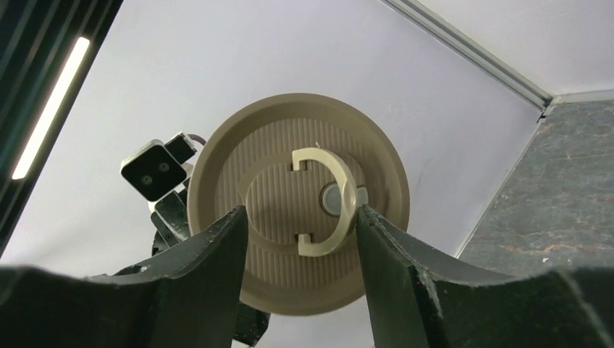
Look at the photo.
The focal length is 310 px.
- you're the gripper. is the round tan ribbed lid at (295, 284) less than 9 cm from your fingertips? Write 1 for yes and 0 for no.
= 1
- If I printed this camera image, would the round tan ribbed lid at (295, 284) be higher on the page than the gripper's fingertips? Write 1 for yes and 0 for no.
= 0
